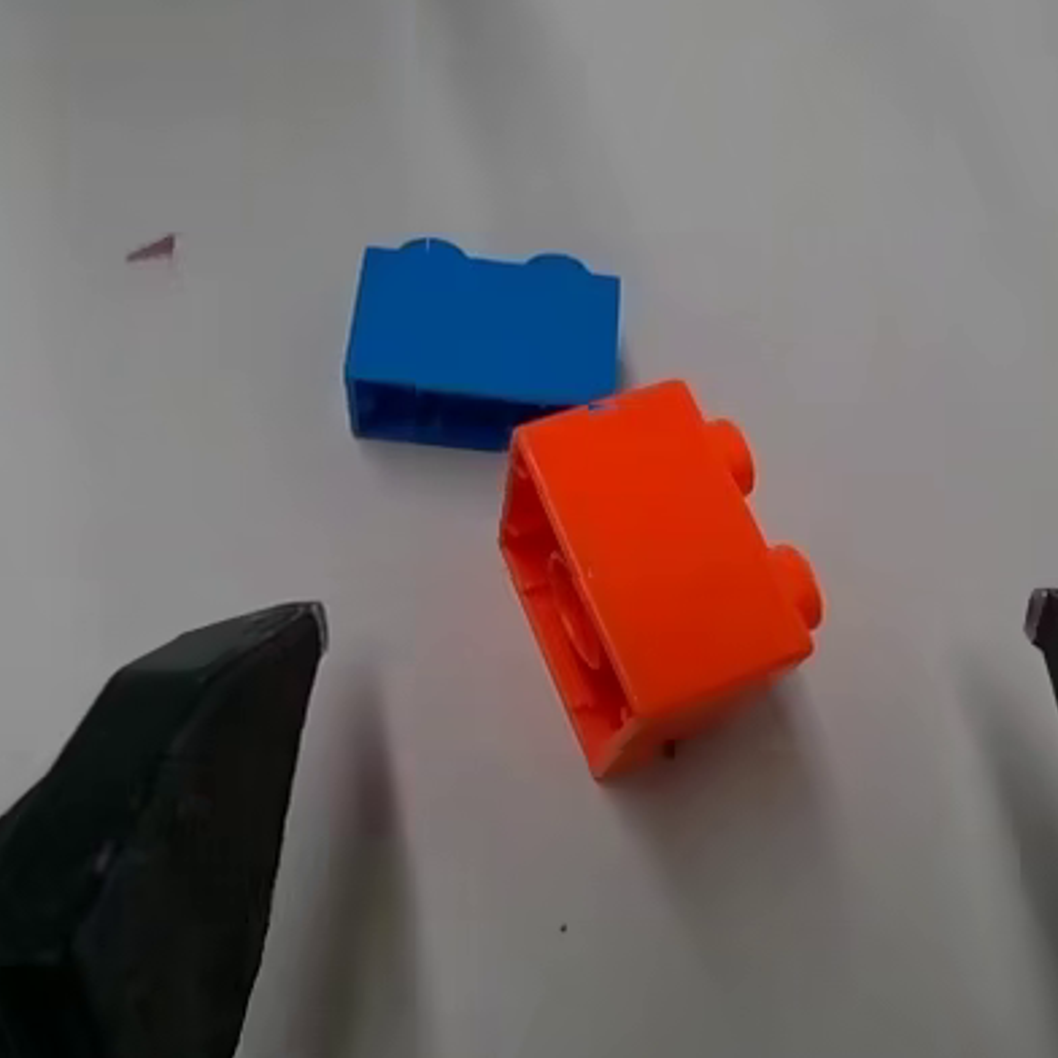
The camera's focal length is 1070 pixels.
What's the actual width across the blue brick at pixel (481, 344)? Use a full sentence. -> The real width of the blue brick at pixel (481, 344) is roughly 32 millimeters.
Distance from camera: which is greater, the orange brick at pixel (654, 568) or the blue brick at pixel (481, 344)? Use a full sentence. -> Between the orange brick at pixel (654, 568) and the blue brick at pixel (481, 344), the greater distance from the camera belongs to the blue brick.
